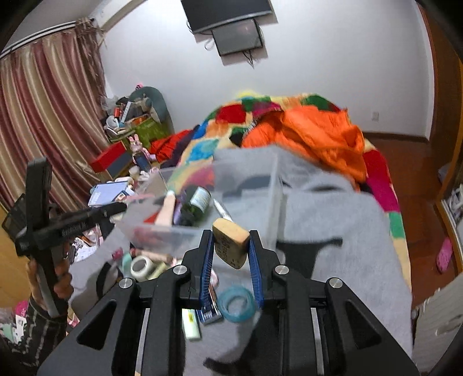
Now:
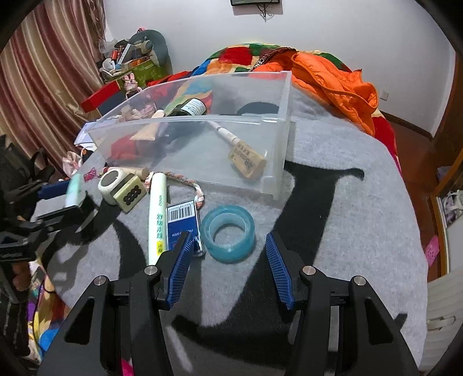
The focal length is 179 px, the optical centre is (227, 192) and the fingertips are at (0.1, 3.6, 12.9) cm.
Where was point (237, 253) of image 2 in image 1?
[243, 316]
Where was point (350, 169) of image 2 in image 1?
[330, 240]
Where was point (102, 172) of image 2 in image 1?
[130, 255]
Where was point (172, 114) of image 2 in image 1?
[183, 204]
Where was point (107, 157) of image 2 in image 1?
[131, 238]
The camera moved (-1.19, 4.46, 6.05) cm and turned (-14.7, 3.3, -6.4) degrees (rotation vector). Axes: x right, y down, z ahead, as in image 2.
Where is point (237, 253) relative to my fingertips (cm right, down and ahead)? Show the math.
Same point in image 1: (243, 316)
Lens distortion: significant, but it mostly cancels in the depth
Corrected for the turn = (243, 316) rotated by (14.7, -3.3, 6.4) degrees = (221, 257)
Shift in x = 221 − 237 = -16 px
Pixels from centre = 221 − 227 = -6 px
Depth = (focal length × move right − pixels from centre × move ahead) / shift = (179 × (-1.19) − (-6) × 6.05) / (-16) = (-213.01 − (-36.3)) / (-16) = -176.71 / (-16) = 11.0 cm
Right of the camera = (x − centre x) × depth / focal length = (237 − 227) × 11.0 / 179 = 0.6 cm
Down from the camera = (y − centre y) × depth / focal length = (253 − 192) × 11.0 / 179 = 3.7 cm
From the fingertips = (right, down, depth) − fingertips = (0.6, 3.7, 11.0) − (0.1, 3.6, 12.9) = (0.5, 0.1, -1.9) cm
Is that point where the fingertips would close? yes
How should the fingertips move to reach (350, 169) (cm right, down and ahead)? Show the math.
Same point in image 1: (330, 240)
Lens distortion: too large to triangulate
Depth by eye ≈ 15.2 cm
Right of the camera ≈ 12.6 cm
Down from the camera ≈ -2.3 cm
From the fingertips = (right, down, depth) − fingertips = (12.6, -2.3, 15.2) − (0.1, 3.6, 12.9) = (12.5, -5.9, 2.3) cm
Is that point where the fingertips would close? no
